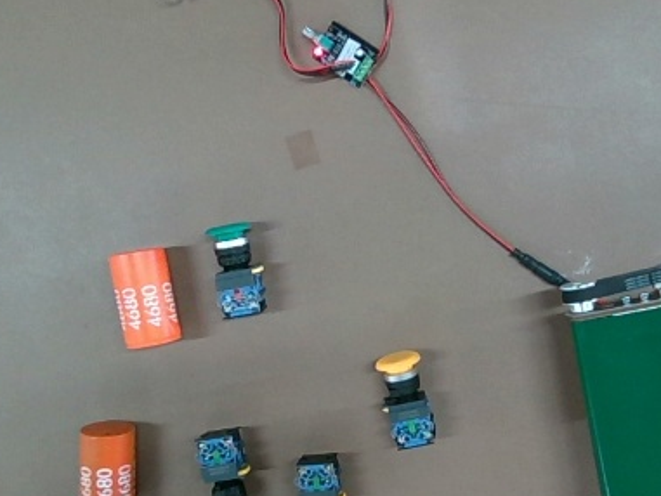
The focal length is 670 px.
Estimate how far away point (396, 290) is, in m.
0.586
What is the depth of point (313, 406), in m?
0.601
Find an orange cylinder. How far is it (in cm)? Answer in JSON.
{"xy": [141, 273], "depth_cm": 55.6}
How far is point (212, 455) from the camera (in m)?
0.579
